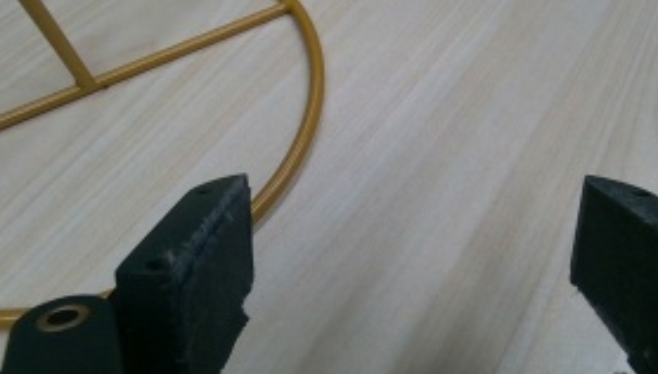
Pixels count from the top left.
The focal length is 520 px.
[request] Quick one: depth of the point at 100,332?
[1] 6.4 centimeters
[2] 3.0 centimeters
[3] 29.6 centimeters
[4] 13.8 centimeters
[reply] 1
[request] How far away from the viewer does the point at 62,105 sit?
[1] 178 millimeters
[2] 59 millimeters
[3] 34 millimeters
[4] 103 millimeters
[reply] 1
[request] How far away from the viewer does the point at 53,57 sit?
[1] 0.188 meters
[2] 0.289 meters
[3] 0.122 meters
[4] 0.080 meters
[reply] 1
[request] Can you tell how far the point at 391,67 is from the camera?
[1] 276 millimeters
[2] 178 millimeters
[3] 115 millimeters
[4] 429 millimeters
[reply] 2
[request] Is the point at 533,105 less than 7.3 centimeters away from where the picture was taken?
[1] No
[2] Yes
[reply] 1
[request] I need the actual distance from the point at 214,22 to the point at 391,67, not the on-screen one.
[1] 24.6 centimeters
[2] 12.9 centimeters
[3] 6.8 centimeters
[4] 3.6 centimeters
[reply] 3
